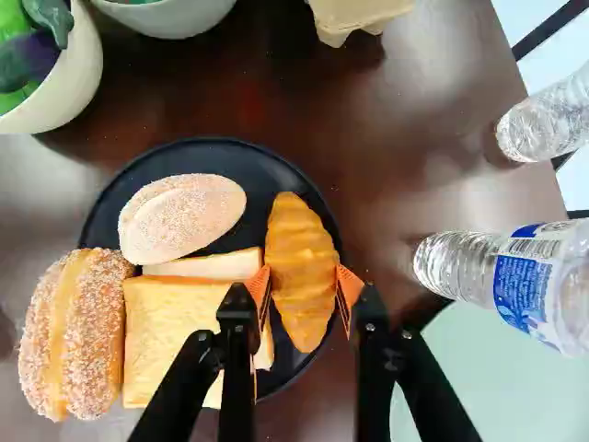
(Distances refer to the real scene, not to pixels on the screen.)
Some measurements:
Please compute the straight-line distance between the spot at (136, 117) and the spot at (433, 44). 323 mm or so.
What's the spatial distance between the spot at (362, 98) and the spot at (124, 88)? Straight line: 248 mm.
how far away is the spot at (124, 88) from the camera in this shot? About 222 mm from the camera.
